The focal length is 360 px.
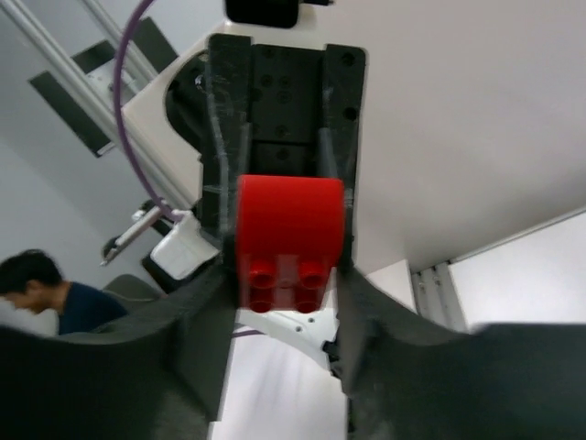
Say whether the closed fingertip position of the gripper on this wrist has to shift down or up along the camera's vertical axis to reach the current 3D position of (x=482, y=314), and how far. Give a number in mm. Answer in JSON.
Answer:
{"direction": "down", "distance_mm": 123}

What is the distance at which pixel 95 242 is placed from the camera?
8.613 feet

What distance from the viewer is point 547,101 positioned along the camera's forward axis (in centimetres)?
54.6

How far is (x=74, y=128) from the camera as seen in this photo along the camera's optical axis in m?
0.805

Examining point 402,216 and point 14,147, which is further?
point 14,147

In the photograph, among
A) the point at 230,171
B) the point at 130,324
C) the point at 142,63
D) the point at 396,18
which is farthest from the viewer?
the point at 142,63

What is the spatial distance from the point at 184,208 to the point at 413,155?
1.427 feet

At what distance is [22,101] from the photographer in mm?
2196

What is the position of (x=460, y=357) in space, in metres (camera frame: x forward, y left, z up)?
(0.040, -0.018, -0.016)

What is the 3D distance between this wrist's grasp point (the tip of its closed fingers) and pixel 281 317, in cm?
32.9

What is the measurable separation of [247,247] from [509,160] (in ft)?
2.028

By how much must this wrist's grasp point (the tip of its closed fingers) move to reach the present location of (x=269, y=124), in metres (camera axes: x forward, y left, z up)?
(0.039, 0.011, 0.068)

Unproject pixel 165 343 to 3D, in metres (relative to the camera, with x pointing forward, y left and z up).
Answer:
(0.070, 0.027, -0.025)

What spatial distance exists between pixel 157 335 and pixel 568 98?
672 mm

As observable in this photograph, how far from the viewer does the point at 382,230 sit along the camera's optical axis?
700mm

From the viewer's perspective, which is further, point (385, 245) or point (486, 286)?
point (385, 245)

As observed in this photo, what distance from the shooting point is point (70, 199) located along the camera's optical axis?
8.159ft

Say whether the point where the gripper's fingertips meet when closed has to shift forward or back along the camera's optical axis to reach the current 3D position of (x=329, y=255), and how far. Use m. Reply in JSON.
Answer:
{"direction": "back", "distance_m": 0.037}

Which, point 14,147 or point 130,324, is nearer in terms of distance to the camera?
point 130,324

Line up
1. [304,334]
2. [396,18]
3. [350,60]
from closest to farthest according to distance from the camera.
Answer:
[350,60] < [304,334] < [396,18]

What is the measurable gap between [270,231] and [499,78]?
0.577 meters

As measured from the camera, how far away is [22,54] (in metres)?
2.055

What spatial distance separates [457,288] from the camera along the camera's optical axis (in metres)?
0.590

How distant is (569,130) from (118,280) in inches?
105.41

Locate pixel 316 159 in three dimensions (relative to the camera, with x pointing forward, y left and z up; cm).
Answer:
(19.0, -0.8, 3.0)

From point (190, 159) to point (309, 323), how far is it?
0.381 metres

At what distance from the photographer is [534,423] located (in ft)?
0.095
